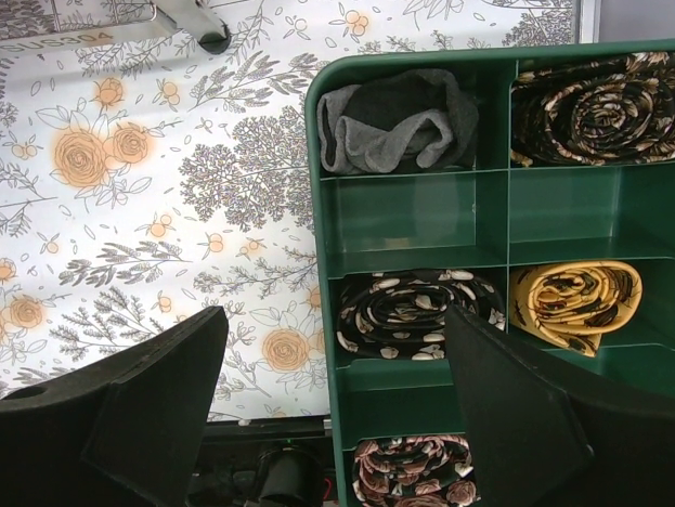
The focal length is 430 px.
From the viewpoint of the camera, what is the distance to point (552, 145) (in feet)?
0.824

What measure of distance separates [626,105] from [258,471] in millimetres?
388

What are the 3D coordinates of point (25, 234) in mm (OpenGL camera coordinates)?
(-251, 15, -340)

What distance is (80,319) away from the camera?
0.355 metres

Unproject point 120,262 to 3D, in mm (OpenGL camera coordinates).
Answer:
(-176, -7, -343)

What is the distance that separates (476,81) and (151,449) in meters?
0.264

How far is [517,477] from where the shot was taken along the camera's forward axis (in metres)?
0.087

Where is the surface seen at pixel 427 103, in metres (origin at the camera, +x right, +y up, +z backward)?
(0.053, 0.089, -0.253)

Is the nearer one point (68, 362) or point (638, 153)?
point (638, 153)

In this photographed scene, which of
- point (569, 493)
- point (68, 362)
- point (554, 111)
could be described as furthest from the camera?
point (68, 362)

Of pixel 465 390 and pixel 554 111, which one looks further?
pixel 554 111

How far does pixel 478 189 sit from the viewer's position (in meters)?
0.316

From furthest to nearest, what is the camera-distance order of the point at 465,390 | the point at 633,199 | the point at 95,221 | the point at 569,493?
the point at 95,221 > the point at 633,199 > the point at 465,390 > the point at 569,493

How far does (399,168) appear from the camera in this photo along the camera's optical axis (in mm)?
273

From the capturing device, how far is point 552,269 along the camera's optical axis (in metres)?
0.261

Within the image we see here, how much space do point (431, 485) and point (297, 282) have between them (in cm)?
18.2

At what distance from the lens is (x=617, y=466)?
0.186 ft

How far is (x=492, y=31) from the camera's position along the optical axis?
0.301 m

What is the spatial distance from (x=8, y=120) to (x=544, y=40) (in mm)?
399

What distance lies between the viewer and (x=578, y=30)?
0.300 meters

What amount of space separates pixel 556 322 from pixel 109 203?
34.2 centimetres

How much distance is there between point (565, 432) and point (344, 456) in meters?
0.253

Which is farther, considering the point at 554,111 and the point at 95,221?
the point at 95,221
